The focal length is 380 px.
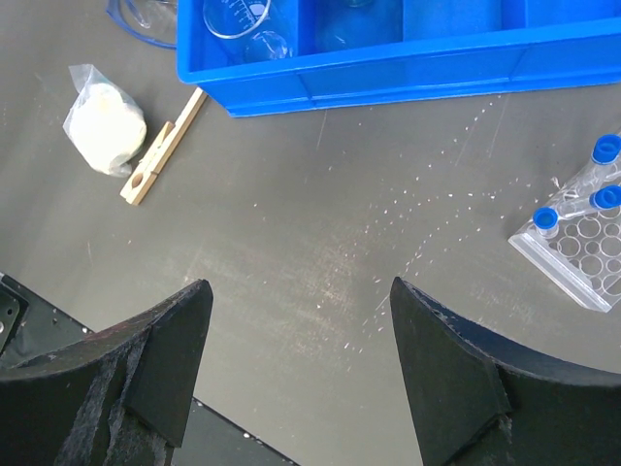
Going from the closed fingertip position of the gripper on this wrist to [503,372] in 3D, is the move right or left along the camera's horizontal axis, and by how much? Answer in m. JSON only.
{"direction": "right", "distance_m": 0.038}

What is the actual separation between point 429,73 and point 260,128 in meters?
0.161

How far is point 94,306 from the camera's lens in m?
0.396

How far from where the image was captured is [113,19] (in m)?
0.416

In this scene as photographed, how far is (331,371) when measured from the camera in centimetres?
33.5

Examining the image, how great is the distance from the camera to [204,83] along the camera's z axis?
0.958 feet

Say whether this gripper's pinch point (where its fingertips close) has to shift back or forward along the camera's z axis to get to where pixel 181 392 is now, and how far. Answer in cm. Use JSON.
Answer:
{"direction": "back", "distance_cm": 3.6}

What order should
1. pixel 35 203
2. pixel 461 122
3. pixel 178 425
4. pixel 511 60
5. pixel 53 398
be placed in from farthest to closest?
1. pixel 35 203
2. pixel 461 122
3. pixel 511 60
4. pixel 178 425
5. pixel 53 398

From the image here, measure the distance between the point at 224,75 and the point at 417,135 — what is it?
168mm

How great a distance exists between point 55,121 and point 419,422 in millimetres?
485

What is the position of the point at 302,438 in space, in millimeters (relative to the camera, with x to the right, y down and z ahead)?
(-7, 180, 336)

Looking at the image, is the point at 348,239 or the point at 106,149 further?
the point at 106,149

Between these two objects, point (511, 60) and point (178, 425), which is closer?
point (178, 425)

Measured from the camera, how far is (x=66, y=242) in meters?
0.410

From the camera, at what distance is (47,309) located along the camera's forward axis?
409mm

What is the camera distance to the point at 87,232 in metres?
0.405

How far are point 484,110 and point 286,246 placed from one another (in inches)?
8.18

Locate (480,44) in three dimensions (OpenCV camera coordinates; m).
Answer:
(0.109, -0.123, 0.241)

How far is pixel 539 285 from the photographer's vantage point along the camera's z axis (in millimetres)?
301

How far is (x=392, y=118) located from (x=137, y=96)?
0.884 ft

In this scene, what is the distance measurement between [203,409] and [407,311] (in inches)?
11.89

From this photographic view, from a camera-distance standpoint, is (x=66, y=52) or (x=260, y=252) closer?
(x=260, y=252)

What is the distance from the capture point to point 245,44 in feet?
1.152

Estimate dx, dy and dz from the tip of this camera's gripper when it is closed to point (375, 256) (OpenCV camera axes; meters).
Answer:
(0.060, -0.002, 0.183)

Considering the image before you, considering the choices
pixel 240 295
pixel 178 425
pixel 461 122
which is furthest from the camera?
pixel 240 295

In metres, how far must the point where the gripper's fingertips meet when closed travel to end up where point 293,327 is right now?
0.206

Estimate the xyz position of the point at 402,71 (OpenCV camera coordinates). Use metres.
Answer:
(0.070, -0.125, 0.287)
